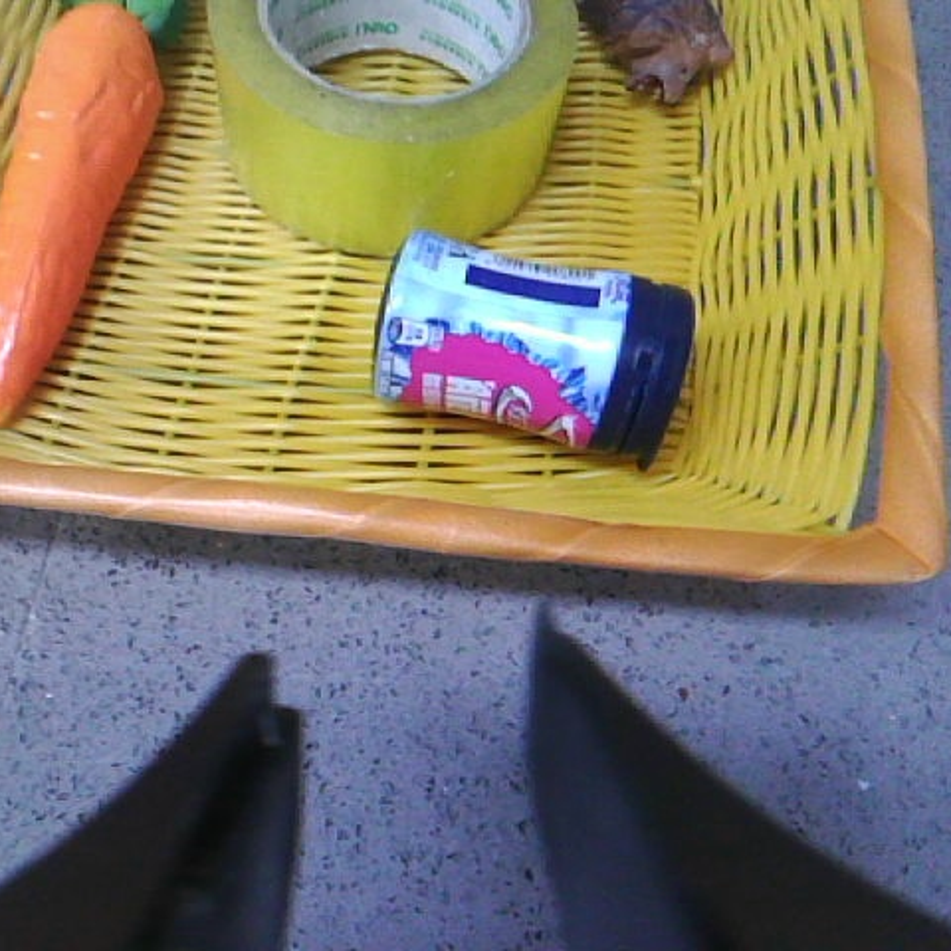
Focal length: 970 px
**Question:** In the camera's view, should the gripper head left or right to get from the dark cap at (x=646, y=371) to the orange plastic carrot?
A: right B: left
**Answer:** B

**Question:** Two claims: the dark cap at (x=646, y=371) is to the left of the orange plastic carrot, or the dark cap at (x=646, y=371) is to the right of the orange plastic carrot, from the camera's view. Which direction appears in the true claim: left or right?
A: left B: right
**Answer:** B

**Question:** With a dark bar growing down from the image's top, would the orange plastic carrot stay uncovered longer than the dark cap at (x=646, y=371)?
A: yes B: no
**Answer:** B

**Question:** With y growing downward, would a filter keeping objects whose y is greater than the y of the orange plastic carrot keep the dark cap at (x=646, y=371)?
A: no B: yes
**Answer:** B

